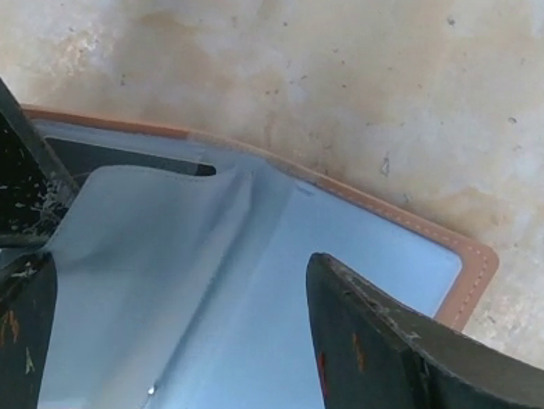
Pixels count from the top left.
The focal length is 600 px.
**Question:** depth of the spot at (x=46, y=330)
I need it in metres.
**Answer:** ~0.136 m.

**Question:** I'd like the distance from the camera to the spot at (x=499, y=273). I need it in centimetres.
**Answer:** ~19.6 cm.

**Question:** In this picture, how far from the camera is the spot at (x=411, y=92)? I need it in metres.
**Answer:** ~0.196 m.

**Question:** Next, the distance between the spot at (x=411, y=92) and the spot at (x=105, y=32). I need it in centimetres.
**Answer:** ~10.5 cm.

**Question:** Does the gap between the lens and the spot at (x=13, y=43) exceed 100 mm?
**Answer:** Yes.

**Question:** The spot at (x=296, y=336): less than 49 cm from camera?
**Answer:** Yes.

